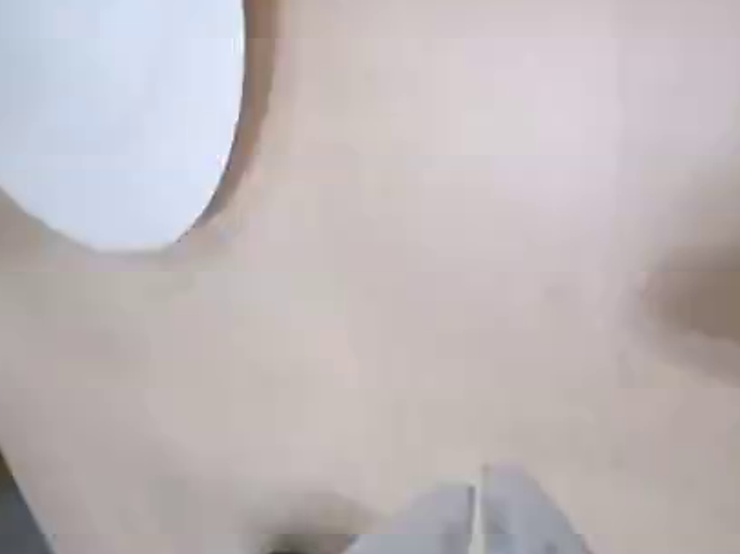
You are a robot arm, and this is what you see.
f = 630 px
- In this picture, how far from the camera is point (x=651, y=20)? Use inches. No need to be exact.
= 4
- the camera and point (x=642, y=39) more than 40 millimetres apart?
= Yes
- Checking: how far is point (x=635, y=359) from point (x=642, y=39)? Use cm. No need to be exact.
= 6
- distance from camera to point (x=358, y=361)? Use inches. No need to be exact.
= 7
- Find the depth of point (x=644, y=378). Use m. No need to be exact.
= 0.13
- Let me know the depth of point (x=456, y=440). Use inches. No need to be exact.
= 6
